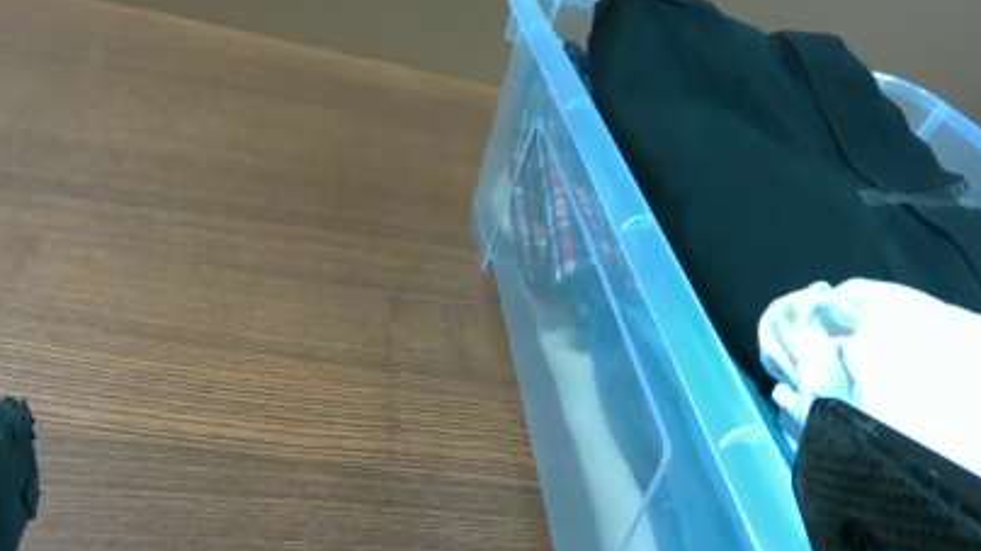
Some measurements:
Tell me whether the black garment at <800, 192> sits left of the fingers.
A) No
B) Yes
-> A) No
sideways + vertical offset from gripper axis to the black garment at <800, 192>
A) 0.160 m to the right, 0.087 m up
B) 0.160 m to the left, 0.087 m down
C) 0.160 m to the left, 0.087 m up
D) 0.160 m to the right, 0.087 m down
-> D) 0.160 m to the right, 0.087 m down
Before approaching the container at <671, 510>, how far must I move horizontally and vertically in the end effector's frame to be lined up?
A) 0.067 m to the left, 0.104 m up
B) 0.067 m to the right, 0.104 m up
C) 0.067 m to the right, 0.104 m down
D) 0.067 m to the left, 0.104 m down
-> C) 0.067 m to the right, 0.104 m down
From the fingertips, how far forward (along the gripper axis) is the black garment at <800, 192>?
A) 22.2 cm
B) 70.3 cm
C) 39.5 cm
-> A) 22.2 cm
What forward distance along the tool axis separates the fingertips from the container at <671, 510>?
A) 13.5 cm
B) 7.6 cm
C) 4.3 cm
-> B) 7.6 cm
